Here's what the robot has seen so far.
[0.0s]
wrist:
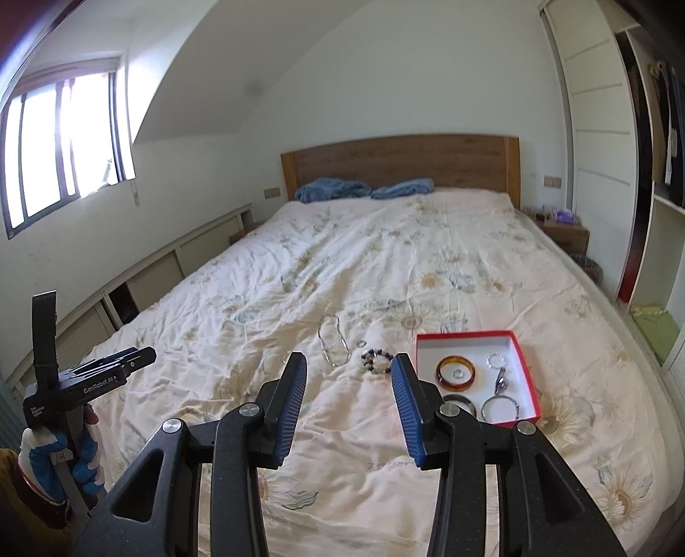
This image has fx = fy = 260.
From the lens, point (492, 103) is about 1.3 meters away.
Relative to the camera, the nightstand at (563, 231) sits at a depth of 1.3 meters.
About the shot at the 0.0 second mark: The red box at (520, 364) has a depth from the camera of 0.4 meters.
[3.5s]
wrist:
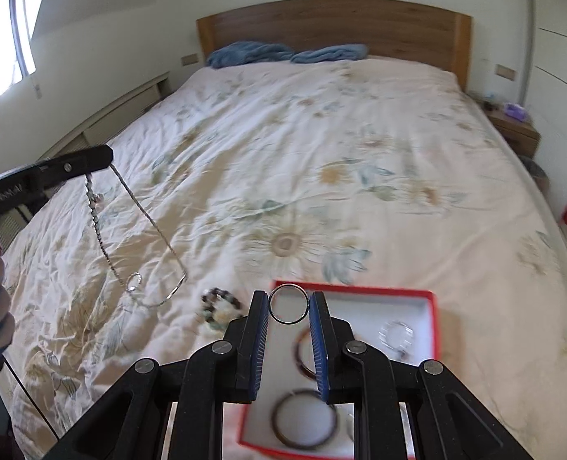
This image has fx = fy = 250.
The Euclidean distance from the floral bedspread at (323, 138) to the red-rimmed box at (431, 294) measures 0.5 meters.
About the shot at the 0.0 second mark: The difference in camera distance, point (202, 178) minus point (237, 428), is 1.6 meters.
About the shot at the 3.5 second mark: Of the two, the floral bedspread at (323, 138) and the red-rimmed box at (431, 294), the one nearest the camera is the red-rimmed box.
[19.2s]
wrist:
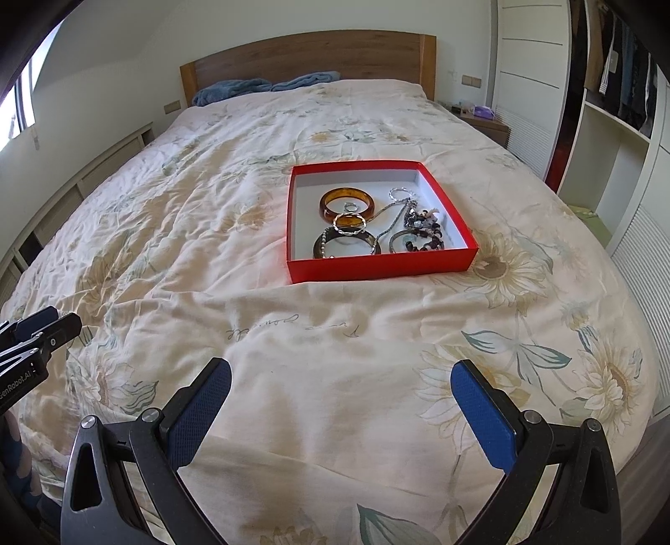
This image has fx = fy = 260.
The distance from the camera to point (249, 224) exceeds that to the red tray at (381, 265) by 0.1 meters.
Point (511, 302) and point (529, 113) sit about 1.7 meters from each other.
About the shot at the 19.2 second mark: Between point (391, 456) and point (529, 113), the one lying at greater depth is point (529, 113).
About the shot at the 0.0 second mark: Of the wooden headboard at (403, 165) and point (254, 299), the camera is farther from the wooden headboard at (403, 165).
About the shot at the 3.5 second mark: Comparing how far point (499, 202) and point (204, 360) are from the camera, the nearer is point (204, 360).
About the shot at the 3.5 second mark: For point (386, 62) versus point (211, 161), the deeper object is point (386, 62).
